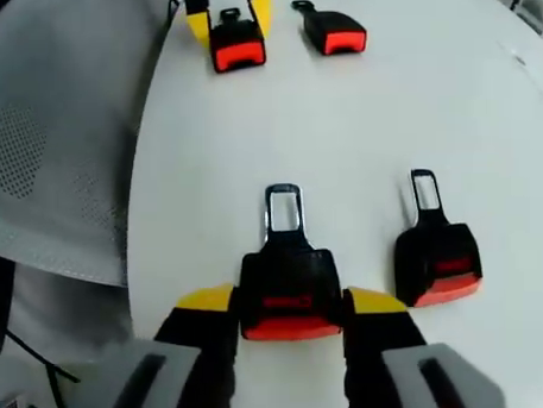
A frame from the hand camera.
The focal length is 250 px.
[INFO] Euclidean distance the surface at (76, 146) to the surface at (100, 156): 3 centimetres
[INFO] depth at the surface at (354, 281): 14 centimetres
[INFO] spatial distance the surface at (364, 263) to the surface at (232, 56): 20 centimetres
